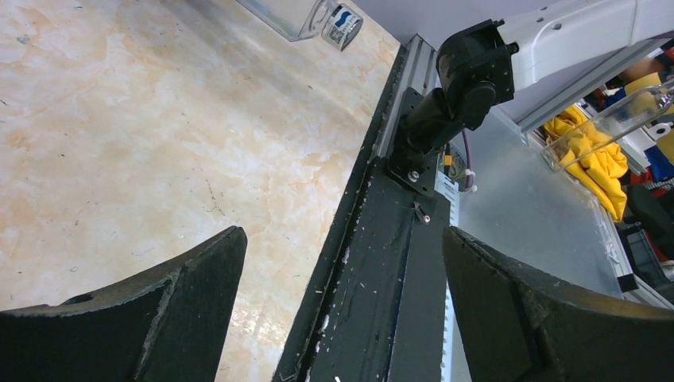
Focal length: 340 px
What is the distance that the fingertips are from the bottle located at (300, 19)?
8.5 inches
